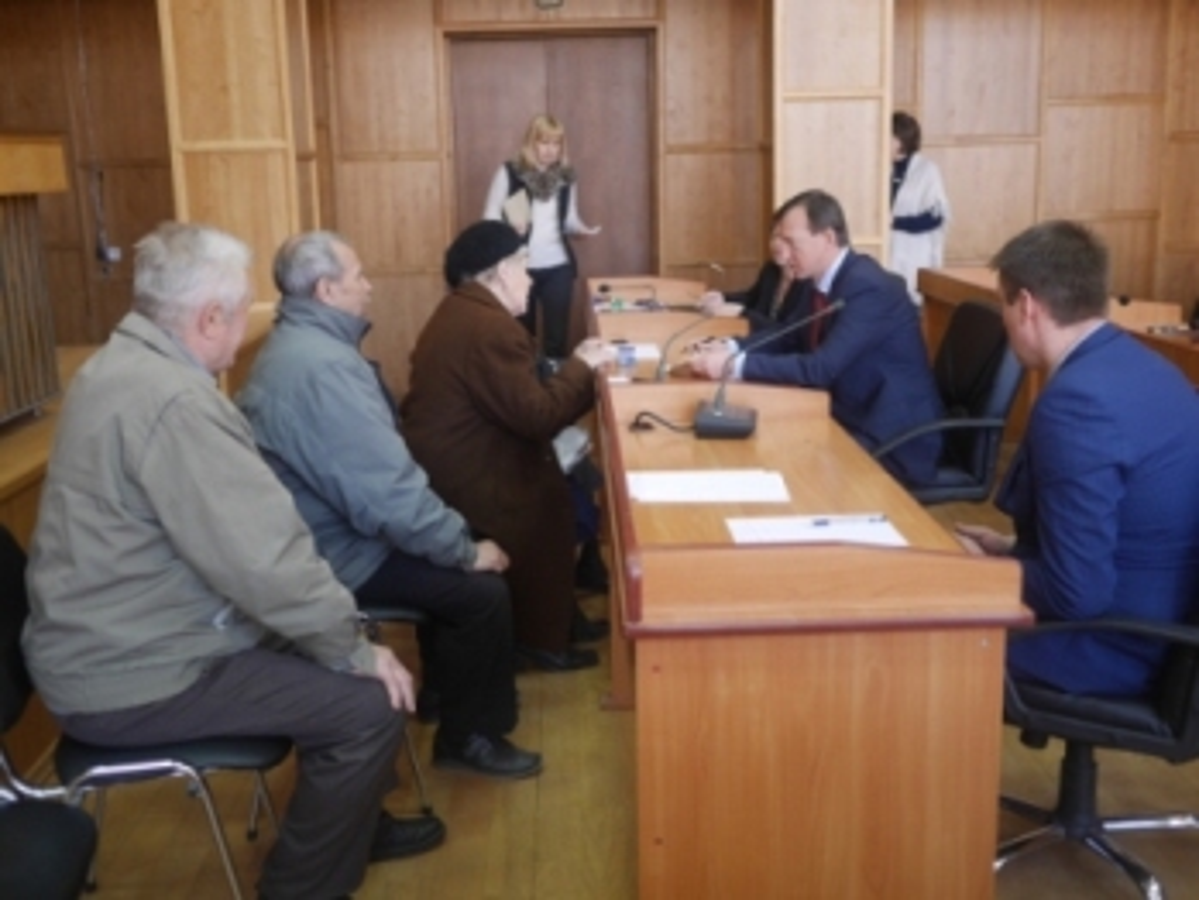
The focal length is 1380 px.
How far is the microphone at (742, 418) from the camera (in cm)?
350.3
